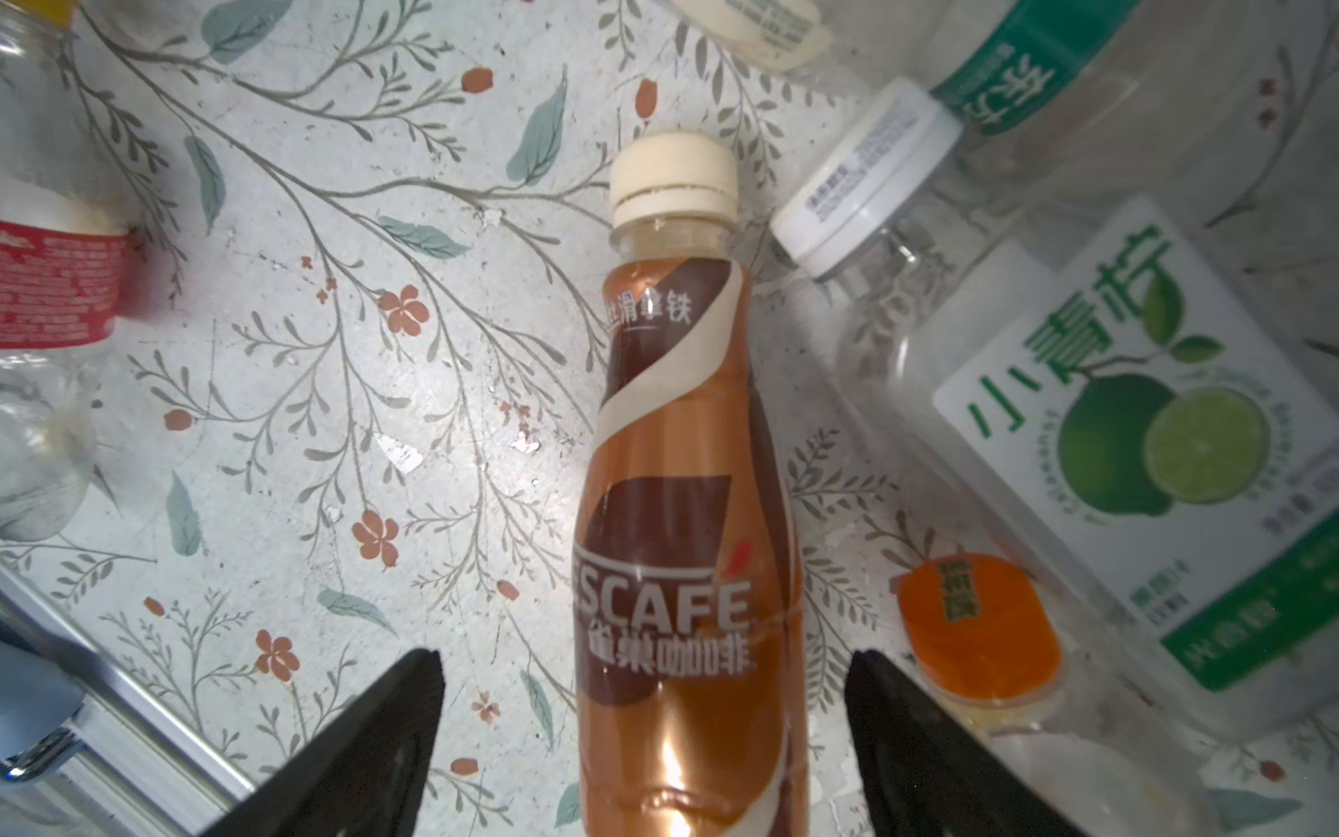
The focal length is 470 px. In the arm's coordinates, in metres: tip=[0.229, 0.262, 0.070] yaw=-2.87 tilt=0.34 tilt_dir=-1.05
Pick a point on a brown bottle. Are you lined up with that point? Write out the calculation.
Brown bottle: pixel (685, 568)
Going straight down, the gripper lands at: (641, 670)
Gap right in the picture ~ 0.009 m
Gap up in the picture ~ 0.019 m
Picture right, in the arm's axes = (cos(yaw), sin(yaw)) = (cos(-2.87), sin(-2.87)) = (-0.963, -0.268)
Picture up, in the arm's axes = (-sin(yaw), cos(yaw)) = (0.268, -0.963)
Move = gap right * picture right + gap up * picture up = 0.009 * (-0.963, -0.268) + 0.019 * (0.268, -0.963) = (-0.004, -0.021) m
Goal = tip + move = (0.229, 0.262) + (-0.004, -0.021) = (0.225, 0.241) m
Distance to move = sqrt((-0.004)**2 + (-0.021)**2) = 0.021 m
Lined up (within 0.02 m)? 0.021 >= 0.02, so no
